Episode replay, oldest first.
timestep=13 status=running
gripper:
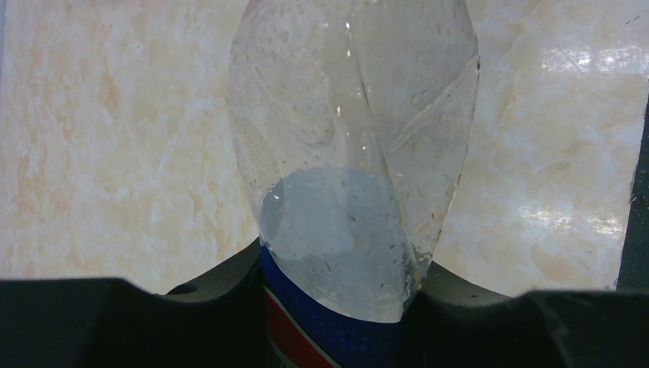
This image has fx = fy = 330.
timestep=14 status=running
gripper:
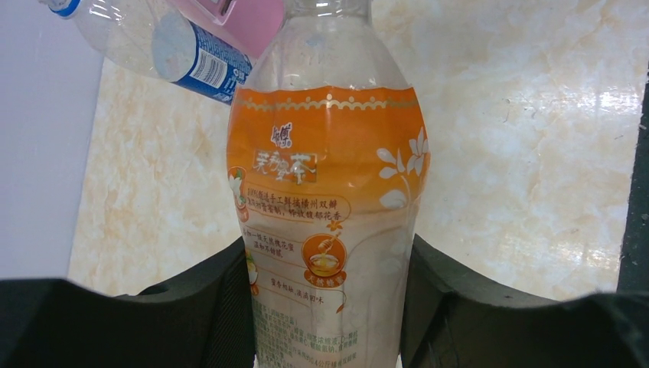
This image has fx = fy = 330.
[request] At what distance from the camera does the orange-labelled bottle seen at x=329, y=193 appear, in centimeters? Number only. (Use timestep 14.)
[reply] 7.9
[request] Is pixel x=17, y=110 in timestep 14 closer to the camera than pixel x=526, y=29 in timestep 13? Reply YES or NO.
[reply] NO
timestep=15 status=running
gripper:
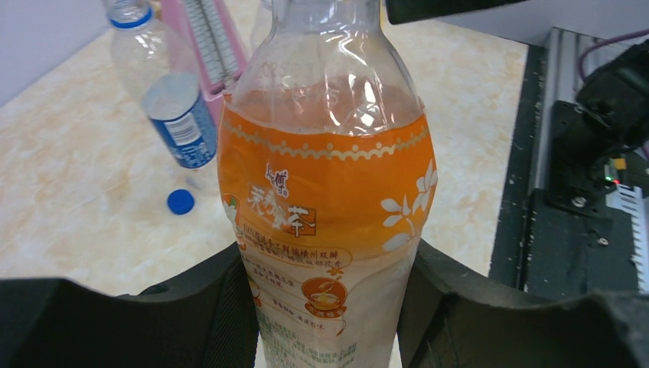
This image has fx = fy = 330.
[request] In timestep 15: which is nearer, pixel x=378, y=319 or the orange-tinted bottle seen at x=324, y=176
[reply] orange-tinted bottle seen at x=324, y=176
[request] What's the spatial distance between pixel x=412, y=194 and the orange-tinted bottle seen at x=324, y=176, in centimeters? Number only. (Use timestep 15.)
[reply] 2.2
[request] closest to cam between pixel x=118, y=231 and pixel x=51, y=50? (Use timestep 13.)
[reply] pixel x=118, y=231
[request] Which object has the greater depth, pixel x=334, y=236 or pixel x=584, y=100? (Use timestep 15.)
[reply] pixel x=584, y=100
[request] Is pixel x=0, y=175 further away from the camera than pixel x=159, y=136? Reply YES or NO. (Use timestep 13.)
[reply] YES
